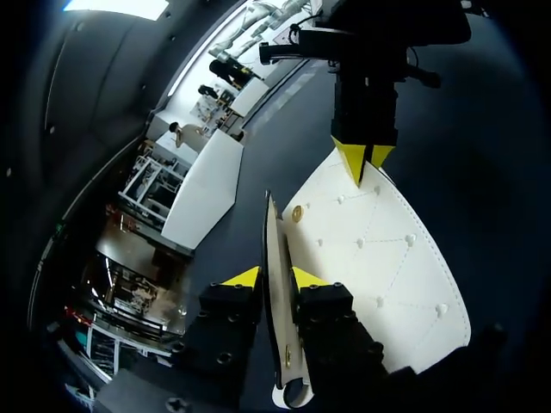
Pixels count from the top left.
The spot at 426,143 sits 6 inches from the camera.
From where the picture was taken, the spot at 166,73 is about 132 inches away.
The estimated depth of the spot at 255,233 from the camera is 14 inches.
